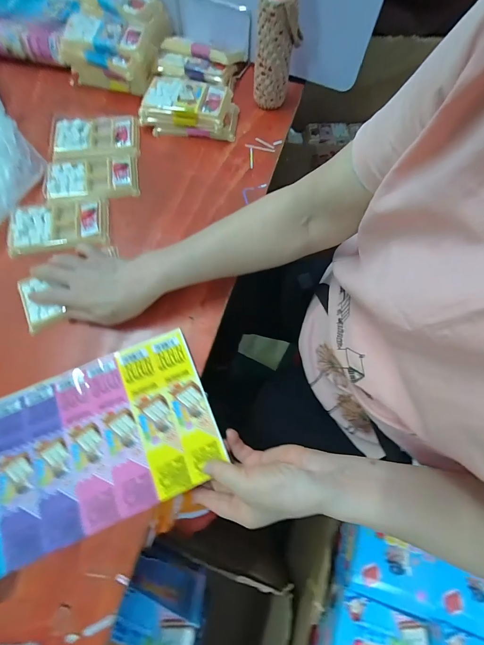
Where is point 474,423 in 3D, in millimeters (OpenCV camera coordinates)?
(166, 72, 203)

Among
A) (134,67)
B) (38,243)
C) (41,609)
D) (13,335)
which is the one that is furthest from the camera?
(13,335)

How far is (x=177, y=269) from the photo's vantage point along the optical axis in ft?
1.08

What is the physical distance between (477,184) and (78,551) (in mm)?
466

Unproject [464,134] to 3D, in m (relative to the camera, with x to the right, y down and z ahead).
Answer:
(0.143, -0.122, 0.183)

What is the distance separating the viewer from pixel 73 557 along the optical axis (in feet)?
0.96

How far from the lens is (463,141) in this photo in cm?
18.7

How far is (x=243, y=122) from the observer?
0.49 m

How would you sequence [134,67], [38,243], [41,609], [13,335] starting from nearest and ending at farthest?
[41,609] < [38,243] < [134,67] < [13,335]

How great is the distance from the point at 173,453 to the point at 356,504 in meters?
0.19

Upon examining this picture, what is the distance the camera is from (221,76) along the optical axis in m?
0.49

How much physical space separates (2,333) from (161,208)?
1.370 ft

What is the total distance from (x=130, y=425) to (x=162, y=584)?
297 millimetres

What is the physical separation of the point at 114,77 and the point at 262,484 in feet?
2.20

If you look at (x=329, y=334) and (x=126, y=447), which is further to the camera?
(x=329, y=334)

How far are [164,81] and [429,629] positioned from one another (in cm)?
102.9

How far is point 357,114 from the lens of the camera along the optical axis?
36.38 inches

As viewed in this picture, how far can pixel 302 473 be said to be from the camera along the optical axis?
271 mm

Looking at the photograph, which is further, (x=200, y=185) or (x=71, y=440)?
(x=200, y=185)

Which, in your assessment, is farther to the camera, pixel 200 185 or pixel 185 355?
pixel 200 185

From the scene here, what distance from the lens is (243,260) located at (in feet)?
1.16

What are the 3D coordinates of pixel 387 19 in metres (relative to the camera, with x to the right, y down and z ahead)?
(0.350, -0.730, 0.684)

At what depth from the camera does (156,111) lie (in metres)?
0.46
